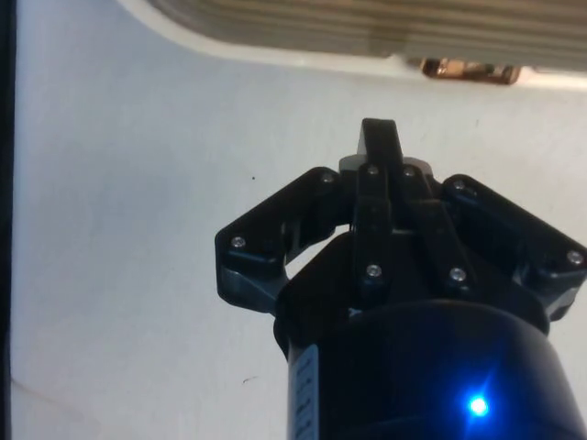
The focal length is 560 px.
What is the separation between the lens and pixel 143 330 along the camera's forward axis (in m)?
0.514

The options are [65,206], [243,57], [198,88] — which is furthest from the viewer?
[65,206]

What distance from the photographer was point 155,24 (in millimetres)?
241

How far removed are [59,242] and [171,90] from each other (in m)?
0.166

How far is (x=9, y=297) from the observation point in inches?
19.56

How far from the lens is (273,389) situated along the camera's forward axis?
0.552 m

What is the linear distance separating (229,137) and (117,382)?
10.93 inches

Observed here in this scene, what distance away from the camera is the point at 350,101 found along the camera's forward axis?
0.414 metres

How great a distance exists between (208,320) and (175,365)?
0.210 feet

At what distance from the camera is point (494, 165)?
0.439 metres

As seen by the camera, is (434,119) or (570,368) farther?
(570,368)

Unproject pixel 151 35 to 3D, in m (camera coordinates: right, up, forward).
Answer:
(-0.100, 0.136, 0.391)

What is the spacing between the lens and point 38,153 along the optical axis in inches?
17.05

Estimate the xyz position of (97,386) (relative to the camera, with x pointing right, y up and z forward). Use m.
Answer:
(-0.192, -0.152, 0.546)

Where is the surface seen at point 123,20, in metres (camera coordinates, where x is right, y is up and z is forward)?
(-0.118, 0.144, 0.387)

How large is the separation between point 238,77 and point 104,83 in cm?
9.7

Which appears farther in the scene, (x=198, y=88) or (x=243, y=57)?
(x=198, y=88)

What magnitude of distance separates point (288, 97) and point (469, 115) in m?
0.136

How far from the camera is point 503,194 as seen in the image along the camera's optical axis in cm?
45.1

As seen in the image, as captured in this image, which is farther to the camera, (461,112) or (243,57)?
(461,112)

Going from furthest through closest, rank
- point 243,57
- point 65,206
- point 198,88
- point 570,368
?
point 570,368, point 65,206, point 198,88, point 243,57

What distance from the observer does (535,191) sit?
450mm

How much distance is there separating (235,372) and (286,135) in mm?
245
